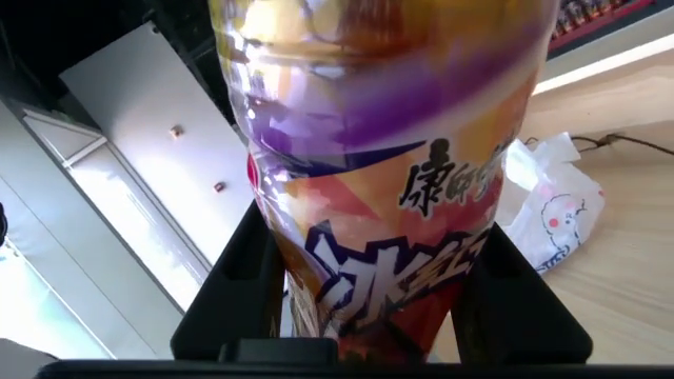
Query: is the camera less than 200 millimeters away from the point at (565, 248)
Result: no
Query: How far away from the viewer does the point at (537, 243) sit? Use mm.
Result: 412 millimeters
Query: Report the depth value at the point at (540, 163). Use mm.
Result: 474 millimeters
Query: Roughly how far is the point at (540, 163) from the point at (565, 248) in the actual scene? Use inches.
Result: 5.0 inches
